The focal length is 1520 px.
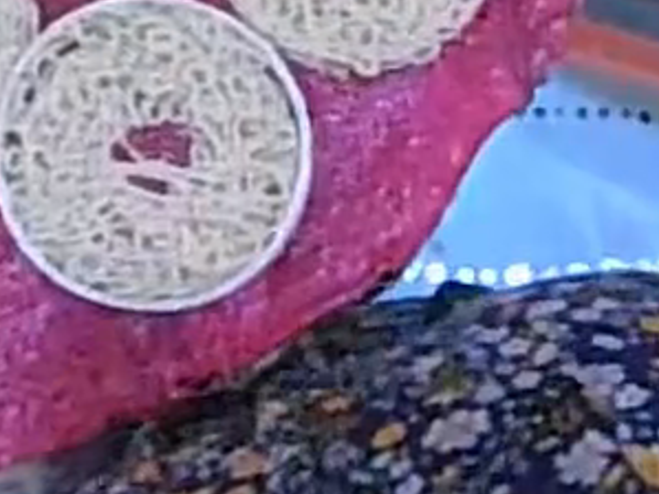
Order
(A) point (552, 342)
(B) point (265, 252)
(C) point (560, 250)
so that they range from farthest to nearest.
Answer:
(C) point (560, 250) → (B) point (265, 252) → (A) point (552, 342)

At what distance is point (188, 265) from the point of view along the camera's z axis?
1.422 feet

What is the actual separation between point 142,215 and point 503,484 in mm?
150

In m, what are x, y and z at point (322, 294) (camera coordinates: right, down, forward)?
(-0.002, 0.013, 0.435)

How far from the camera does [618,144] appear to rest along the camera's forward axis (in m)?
0.654

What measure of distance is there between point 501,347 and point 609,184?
0.976ft

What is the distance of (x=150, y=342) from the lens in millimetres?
438

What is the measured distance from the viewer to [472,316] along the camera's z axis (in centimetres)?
39.5

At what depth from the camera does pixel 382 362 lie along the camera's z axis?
0.393 metres

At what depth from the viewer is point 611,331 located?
14.25 inches

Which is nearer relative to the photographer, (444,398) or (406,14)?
(444,398)

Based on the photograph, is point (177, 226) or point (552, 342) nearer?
point (552, 342)

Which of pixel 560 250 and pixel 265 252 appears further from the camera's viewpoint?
pixel 560 250

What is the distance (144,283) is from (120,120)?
4.7 centimetres

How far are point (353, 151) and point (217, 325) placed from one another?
0.062 meters

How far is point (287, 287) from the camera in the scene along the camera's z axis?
43.5 centimetres

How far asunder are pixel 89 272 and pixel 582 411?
0.159m

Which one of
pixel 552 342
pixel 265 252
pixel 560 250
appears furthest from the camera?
pixel 560 250

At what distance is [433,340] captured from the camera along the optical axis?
392 mm

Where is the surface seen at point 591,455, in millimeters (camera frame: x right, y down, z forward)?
(56, 45, 325)

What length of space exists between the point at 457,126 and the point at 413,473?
0.411 feet

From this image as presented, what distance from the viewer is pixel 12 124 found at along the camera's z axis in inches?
17.19

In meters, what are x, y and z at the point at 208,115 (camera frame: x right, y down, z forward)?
(-0.034, -0.037, 0.435)
